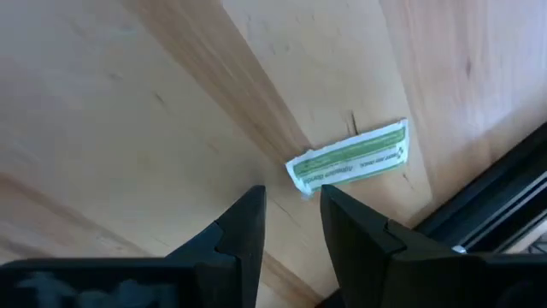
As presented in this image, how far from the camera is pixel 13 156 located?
71 mm

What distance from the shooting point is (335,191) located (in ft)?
0.33

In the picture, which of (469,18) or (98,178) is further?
(469,18)

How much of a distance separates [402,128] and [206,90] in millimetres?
84

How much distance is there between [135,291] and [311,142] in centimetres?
8.1

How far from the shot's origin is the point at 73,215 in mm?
84

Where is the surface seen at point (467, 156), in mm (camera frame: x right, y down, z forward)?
(105, 2, 150)

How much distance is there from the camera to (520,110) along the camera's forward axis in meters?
0.15

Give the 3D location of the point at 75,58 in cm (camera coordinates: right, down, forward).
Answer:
(-4.8, -2.3, 6.7)

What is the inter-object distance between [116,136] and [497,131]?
0.18 metres

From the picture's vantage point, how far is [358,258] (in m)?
0.07

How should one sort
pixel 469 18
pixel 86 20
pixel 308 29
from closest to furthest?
pixel 86 20, pixel 308 29, pixel 469 18

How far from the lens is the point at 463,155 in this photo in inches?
5.84

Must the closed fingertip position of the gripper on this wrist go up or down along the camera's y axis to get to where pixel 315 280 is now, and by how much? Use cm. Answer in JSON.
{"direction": "down", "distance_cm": 5.0}

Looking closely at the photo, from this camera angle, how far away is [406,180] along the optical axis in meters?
0.14

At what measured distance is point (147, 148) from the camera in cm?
8.3

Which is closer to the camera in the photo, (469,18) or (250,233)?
(250,233)

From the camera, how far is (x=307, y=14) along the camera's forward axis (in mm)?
83

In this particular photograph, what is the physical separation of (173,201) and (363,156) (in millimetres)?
77

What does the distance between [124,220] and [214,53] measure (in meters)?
0.06

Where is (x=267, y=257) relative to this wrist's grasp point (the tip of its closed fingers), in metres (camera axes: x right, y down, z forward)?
(-0.013, 0.029, 0.017)

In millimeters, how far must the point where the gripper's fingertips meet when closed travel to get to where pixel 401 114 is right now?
56

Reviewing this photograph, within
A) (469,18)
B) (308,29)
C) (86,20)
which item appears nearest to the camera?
(86,20)

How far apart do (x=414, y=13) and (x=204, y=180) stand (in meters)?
0.09

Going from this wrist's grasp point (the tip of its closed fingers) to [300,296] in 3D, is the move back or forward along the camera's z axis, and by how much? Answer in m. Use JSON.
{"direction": "forward", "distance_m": 0.042}

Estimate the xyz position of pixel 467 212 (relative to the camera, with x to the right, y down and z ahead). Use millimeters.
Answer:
(114, 35, 162)

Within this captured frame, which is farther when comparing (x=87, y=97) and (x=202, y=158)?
(x=202, y=158)
